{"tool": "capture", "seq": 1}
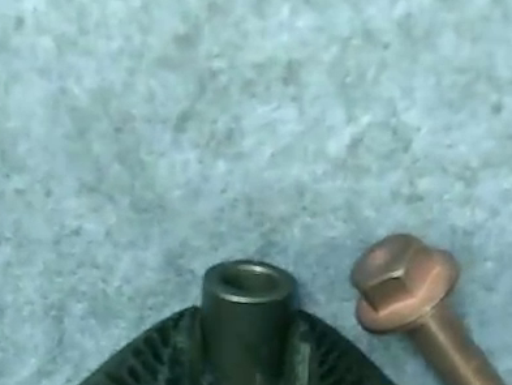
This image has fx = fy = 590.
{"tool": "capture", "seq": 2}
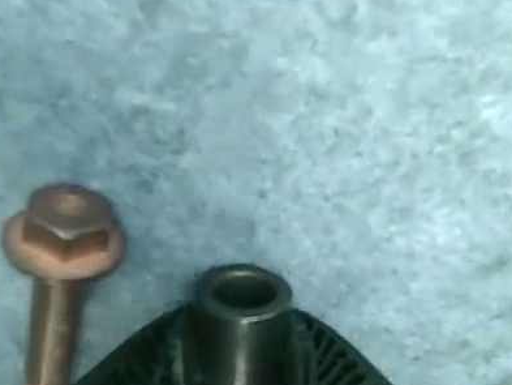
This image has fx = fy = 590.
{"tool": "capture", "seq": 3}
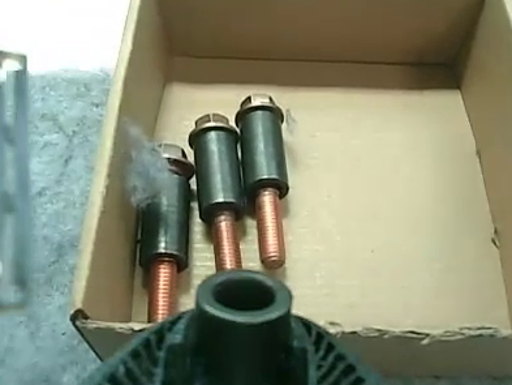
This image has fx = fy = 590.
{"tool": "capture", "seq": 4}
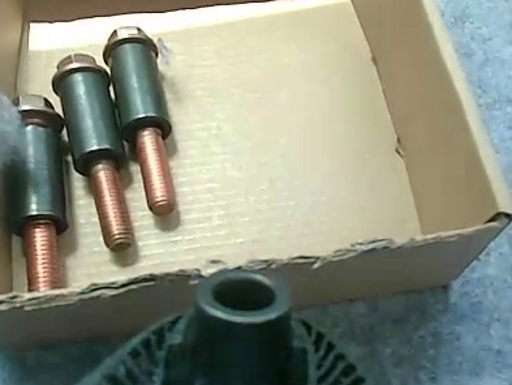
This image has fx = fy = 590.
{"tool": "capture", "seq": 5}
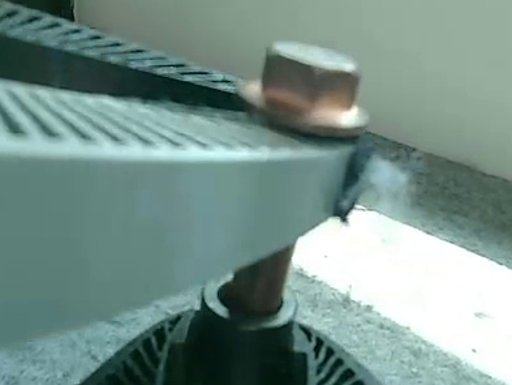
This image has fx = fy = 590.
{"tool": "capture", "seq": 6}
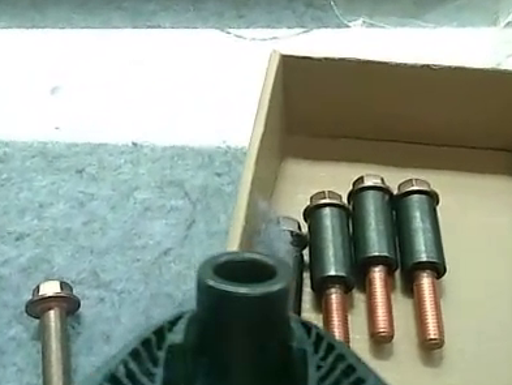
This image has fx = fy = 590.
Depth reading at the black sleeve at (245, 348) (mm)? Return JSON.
{"answer_mm": 103}
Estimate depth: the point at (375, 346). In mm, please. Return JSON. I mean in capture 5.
{"answer_mm": 300}
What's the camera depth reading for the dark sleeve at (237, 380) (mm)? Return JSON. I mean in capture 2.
{"answer_mm": 105}
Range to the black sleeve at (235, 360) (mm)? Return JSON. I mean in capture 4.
{"answer_mm": 107}
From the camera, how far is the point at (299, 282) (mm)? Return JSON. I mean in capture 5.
{"answer_mm": 342}
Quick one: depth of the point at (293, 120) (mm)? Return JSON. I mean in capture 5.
{"answer_mm": 97}
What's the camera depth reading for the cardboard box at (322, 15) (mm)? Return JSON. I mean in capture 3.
{"answer_mm": 261}
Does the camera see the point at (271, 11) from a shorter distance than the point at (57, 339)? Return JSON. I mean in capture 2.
{"answer": true}
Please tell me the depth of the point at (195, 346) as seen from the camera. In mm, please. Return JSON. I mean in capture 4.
{"answer_mm": 111}
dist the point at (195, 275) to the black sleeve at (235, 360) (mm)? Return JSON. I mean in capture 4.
{"answer_mm": 42}
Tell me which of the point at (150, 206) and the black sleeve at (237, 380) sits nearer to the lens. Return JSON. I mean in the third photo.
{"answer": "black sleeve at (237, 380)"}
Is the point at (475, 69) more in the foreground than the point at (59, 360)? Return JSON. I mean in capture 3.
{"answer": false}
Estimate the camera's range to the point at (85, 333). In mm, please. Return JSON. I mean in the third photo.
{"answer_mm": 166}
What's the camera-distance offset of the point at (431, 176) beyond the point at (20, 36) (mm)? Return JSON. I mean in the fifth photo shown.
{"answer_mm": 378}
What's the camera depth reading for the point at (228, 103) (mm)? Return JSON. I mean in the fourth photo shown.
{"answer_mm": 231}
